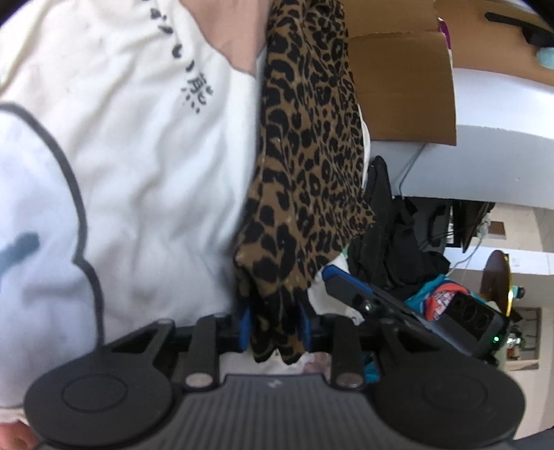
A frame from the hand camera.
### Depth estimate for the leopard-print garment at column 305, row 145, please. Tell me briefly.
Depth: 17.7 cm.

### Could you estimate how far the spot at pixel column 439, row 152 is from the camera? Answer in a sentence.
Its depth is about 39.2 cm.

### Find how much deeper the spot at pixel column 427, row 216 is than the spot at pixel column 301, row 47 in this image. Tell me briefly.
Around 55.0 cm, I think.

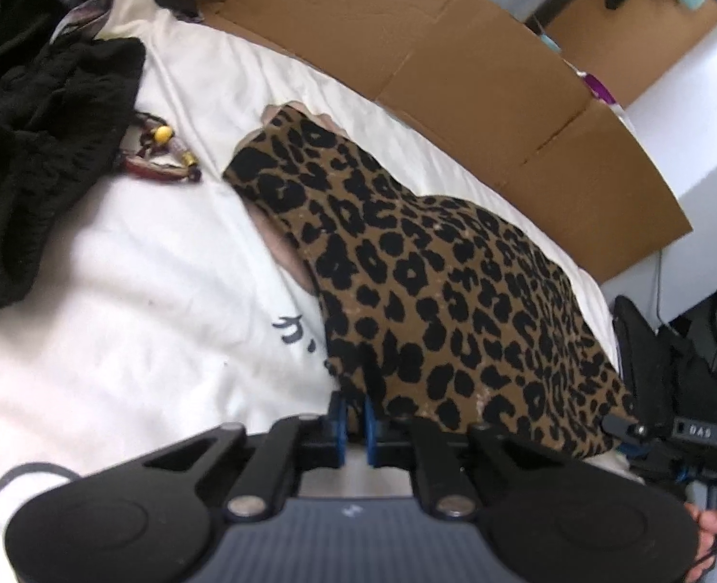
### Depth estimate for the spot at pixel column 467, row 417, please. Tell me briefly.
Depth: 16.1 cm.

### Could you estimate how far the white bed at column 114, row 276 is from the camera? Answer in a sentence.
Its depth is about 11.0 cm.

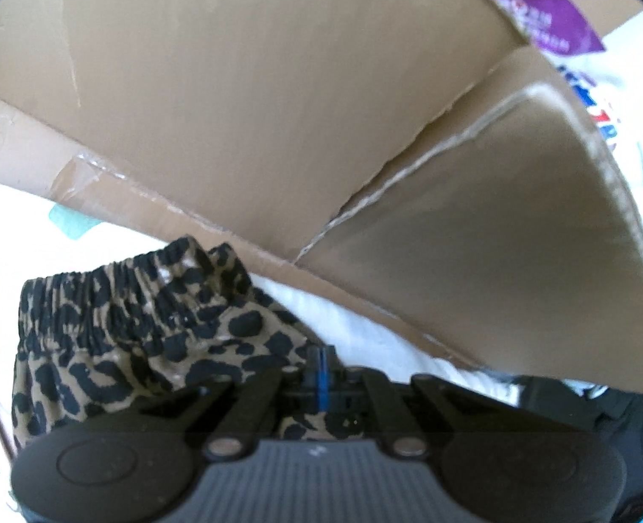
### Depth estimate for the spot at pixel column 146, row 491, please. Tell me briefly.
Depth: 3.9 cm.

### Could you estimate how far the teal scrap at column 70, row 222 is from the camera? Answer in a sentence.
Its depth is about 17.9 cm.

